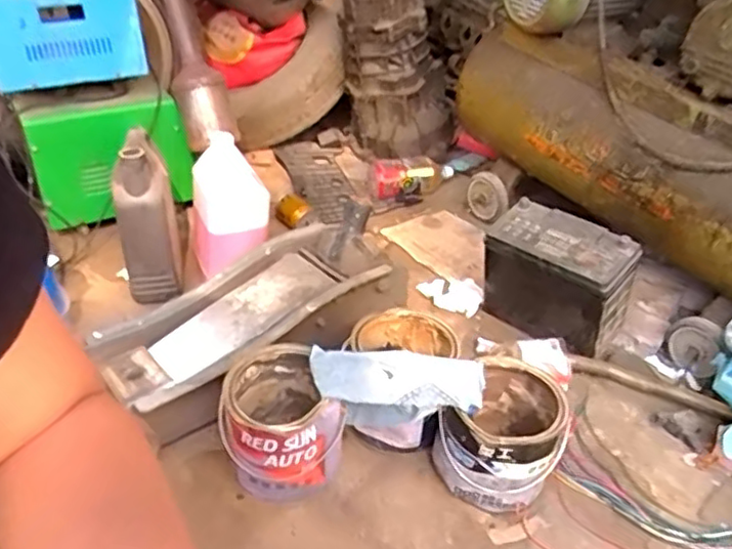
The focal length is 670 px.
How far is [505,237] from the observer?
1158mm

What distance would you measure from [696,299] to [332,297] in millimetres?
707

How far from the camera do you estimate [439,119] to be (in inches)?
72.60

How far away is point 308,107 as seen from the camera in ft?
5.860

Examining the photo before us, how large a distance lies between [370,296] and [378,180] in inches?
23.37

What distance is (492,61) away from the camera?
1493mm

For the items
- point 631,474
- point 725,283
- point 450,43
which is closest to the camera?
point 631,474

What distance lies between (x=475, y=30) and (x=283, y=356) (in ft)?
4.531

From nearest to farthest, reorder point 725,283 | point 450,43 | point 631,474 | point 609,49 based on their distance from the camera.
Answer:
1. point 631,474
2. point 725,283
3. point 609,49
4. point 450,43

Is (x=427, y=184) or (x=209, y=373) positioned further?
(x=427, y=184)

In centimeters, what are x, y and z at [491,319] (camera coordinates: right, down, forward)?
(24.2, 8.6, 128.6)

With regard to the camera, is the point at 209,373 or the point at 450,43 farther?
the point at 450,43

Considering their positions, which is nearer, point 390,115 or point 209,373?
point 209,373

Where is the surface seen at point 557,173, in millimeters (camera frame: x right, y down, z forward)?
(393, -207, 1378)

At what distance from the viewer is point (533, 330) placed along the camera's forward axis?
3.992ft

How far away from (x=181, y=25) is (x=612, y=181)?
0.907m

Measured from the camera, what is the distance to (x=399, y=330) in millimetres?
1045

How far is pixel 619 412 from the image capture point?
106.7 cm

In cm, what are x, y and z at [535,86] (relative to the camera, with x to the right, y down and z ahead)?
(34.4, -38.0, 135.7)

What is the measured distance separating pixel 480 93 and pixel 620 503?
3.013 ft

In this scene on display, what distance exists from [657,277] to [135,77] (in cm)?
114.1

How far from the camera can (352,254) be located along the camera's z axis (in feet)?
3.834

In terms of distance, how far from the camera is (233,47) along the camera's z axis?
5.690ft
